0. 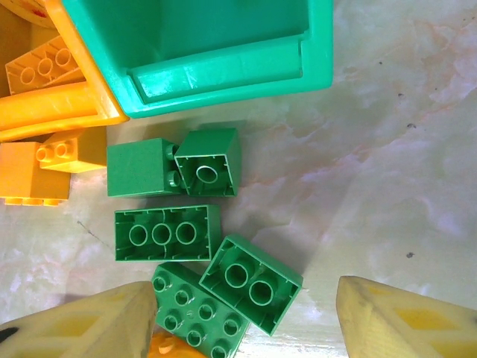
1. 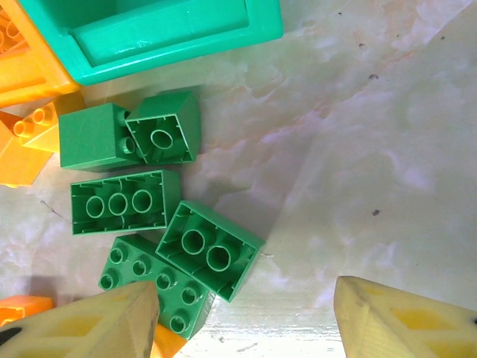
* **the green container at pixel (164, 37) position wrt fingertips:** 41 millimetres to the left, 76 millimetres up, 95 millimetres forward
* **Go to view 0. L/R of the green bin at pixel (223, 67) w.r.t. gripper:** left
